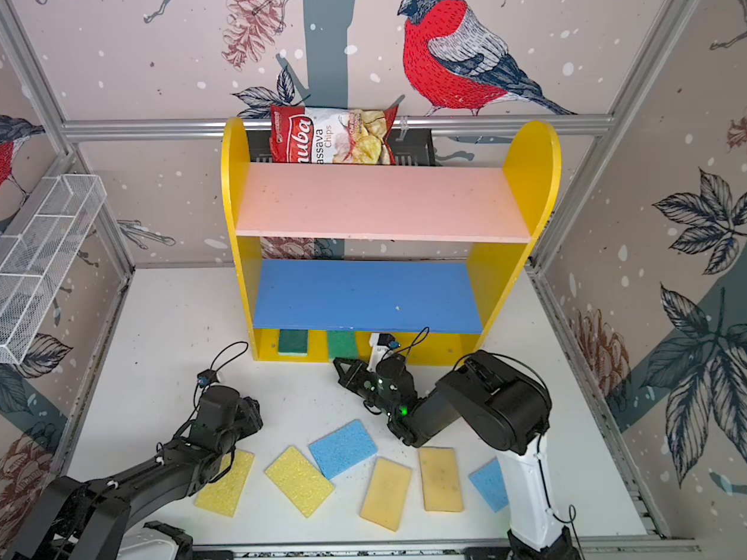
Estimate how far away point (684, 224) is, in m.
0.773
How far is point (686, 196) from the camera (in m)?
0.768
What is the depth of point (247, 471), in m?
0.861
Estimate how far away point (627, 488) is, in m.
0.850
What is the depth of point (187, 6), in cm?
80.1
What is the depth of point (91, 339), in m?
1.121
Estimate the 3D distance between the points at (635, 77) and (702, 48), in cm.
13.1
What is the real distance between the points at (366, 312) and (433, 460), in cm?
32.8
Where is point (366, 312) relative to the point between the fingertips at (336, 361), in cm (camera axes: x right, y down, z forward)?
6.3, -11.4, -5.6
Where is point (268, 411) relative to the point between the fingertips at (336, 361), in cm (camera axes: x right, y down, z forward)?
-15.0, 10.1, -5.8
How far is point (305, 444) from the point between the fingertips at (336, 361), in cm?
20.0
